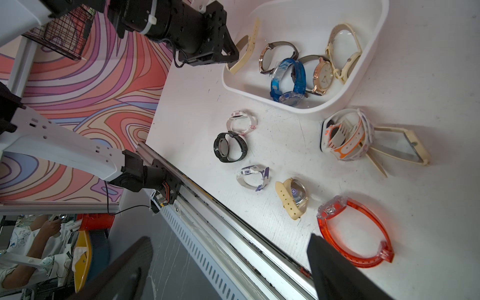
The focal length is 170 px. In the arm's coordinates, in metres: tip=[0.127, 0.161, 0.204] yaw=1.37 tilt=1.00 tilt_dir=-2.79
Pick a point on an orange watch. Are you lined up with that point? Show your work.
Orange watch: at (355, 234)
Going straight down, the gripper lands at: (317, 227)
Error right in the picture ≈ 0.039 m
Error up in the picture ≈ -0.006 m
Picture right, in the arm's axes = (cos(yaw), sin(yaw)) = (cos(1.37), sin(1.37)) = (0.199, 0.980)
Picture up, in the arm's axes = (-sin(yaw), cos(yaw)) = (-0.980, 0.199)
Move = error right × picture right + error up × picture up = 0.039 × (0.199, 0.980) + (-0.006) × (-0.980, 0.199) = (0.014, 0.037) m
Goal = tip + move = (0.127, 0.161) + (0.014, 0.037) = (0.141, 0.198) m
Length of the move = √(0.014² + 0.037²) = 0.040 m
Lined up (within 0.02 m)? 0.040 ≥ 0.02, so no
